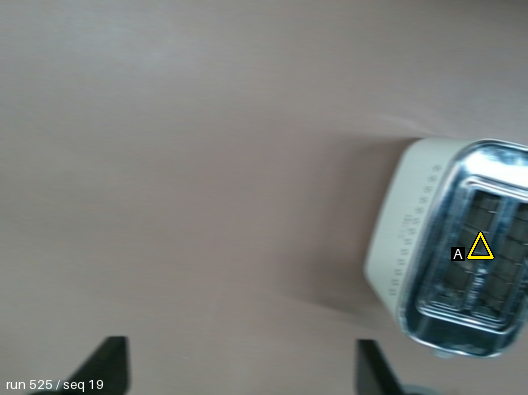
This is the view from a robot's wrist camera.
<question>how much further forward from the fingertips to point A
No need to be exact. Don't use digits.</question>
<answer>Two hundred seventy-seven millimetres</answer>
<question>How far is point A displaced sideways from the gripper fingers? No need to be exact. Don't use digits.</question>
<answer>Right: two hundred fifty-four millimetres</answer>
